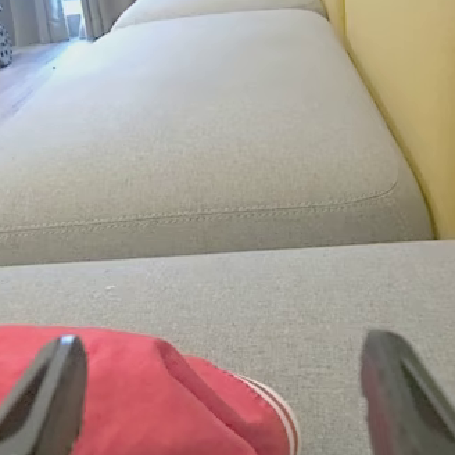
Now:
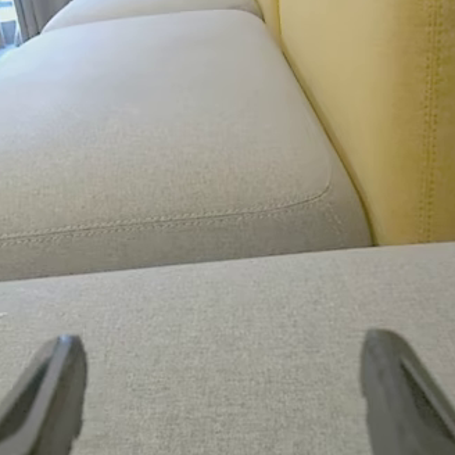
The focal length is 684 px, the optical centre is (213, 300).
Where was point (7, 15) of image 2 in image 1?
[73, 9]
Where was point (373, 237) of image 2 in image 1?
[435, 232]
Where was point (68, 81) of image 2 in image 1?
[146, 78]
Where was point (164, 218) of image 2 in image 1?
[241, 209]
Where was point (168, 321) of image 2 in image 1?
[258, 297]
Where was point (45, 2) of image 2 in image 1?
out of view
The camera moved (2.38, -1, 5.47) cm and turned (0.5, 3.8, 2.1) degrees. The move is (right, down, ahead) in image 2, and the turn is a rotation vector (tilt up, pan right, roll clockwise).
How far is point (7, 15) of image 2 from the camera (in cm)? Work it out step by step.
Match in image 1: (73, 9)
Lens distortion: small
With the camera's turn undone = (73, 9) rotated by (-0.5, -3.8, -2.1) degrees = (15, 18)
Shift in x = 15 − 7 = 8 px, too small to triangulate
Depth by eye ≈ 358.4 cm
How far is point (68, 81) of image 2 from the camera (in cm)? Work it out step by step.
Match in image 1: (146, 78)
Lens distortion: small
With the camera's turn undone = (146, 78) rotated by (-0.5, -3.8, -2.1) degrees = (92, 86)
Shift in x = 92 − 68 = 24 px
Pixels from centre = 92 − 213 = -121 px
Depth = (focal length × move right − pixels from centre × move ahead) ÷ shift = (684 × 2.38 − (-121) × 5.47) ÷ 24 = (1627.92 − (-661.87)) ÷ 24 = 2289.79 ÷ 24 = 95.4 cm
